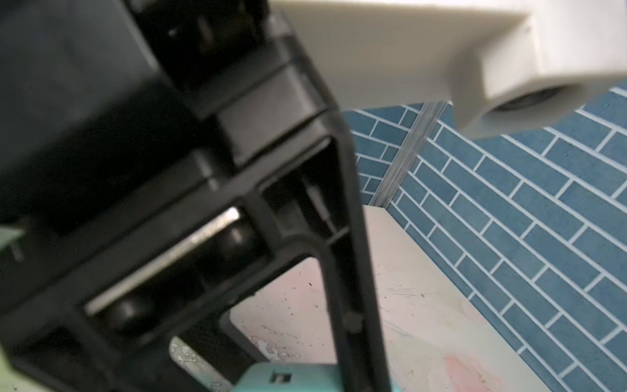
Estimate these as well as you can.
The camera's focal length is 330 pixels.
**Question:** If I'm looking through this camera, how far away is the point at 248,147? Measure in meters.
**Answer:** The point at 248,147 sits about 0.05 meters away.

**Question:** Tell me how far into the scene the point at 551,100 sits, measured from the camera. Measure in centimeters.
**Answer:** The camera is 9 centimeters from the point at 551,100.

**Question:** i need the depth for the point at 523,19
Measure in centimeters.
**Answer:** Roughly 8 centimeters.

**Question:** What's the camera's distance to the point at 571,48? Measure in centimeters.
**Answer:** 8 centimeters or so.

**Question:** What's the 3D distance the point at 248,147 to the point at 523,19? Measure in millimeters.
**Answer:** Roughly 68 millimeters in a straight line.

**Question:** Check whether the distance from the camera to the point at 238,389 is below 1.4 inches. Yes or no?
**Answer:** no

